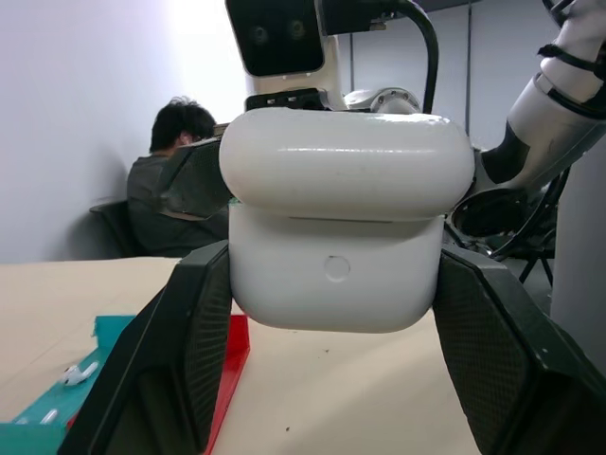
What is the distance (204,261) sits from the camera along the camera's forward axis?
8.2 centimetres

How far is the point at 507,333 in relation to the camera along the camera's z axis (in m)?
0.06

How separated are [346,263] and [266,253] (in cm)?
1.8

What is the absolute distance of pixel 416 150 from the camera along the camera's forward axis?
0.07 m

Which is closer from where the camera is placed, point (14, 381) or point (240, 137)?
point (240, 137)

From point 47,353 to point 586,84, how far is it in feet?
1.77

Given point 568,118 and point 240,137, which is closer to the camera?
point 240,137

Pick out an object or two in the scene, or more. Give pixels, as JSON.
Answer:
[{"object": "seated person", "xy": [147, 201]}]

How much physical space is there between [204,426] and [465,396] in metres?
0.05

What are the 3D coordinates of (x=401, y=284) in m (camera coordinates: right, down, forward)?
(0.022, 0.013, 0.082)

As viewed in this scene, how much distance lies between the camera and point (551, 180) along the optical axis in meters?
0.31

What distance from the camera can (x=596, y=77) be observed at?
0.816ft

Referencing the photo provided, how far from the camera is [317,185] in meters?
0.07

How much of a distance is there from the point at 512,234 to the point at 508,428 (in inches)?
14.33

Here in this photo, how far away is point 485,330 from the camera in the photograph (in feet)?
0.22

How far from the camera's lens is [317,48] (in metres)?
0.17

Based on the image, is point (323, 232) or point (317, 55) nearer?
point (323, 232)

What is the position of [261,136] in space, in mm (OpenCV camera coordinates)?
(-8, -18, 75)
